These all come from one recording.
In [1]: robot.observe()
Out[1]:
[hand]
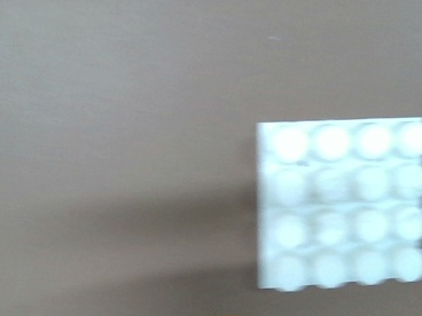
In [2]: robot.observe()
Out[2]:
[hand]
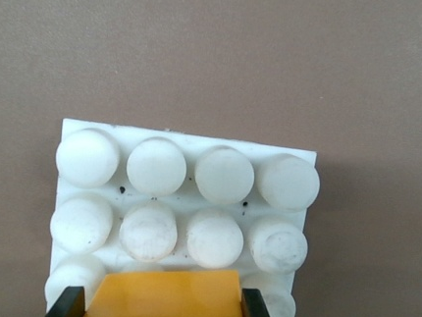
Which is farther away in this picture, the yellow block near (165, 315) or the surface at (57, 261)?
the surface at (57, 261)
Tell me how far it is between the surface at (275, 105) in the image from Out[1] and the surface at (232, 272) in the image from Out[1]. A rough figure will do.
131 mm
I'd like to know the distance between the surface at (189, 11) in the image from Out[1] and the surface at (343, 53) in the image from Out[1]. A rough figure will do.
118 mm
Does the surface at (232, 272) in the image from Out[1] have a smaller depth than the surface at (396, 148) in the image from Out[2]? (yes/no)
no
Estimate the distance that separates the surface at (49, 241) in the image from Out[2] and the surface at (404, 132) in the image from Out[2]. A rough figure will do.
196 mm
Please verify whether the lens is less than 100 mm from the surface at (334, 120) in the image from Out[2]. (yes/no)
no
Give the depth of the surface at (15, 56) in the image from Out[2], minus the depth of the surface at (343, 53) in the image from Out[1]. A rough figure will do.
-162 mm
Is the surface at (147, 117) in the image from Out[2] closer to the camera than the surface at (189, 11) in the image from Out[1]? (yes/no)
yes
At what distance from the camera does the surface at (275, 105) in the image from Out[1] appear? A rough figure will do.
336 mm
